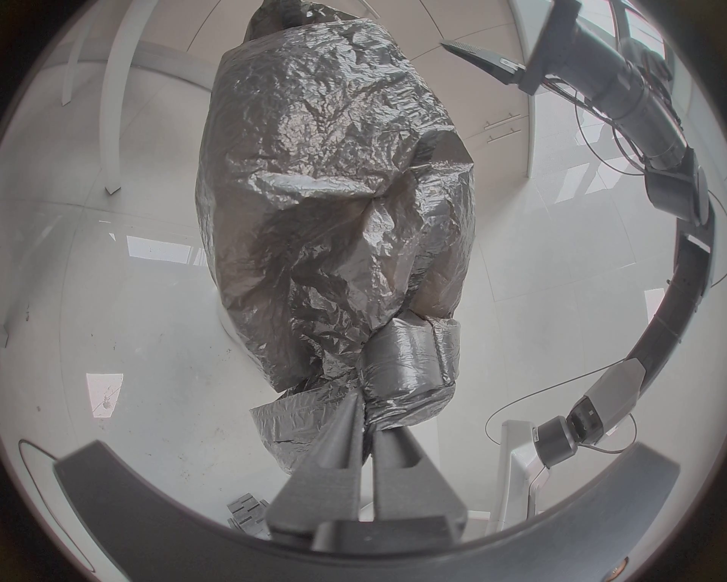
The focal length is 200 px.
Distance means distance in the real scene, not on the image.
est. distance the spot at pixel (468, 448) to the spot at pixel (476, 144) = 145 centimetres
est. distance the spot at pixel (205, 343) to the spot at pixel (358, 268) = 35 centimetres
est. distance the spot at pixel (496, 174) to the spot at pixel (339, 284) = 111 centimetres
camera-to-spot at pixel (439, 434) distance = 91 centimetres
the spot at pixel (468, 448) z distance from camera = 80 centimetres
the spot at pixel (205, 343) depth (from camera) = 27 centimetres
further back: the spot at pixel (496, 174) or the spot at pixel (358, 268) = The spot at pixel (496, 174)
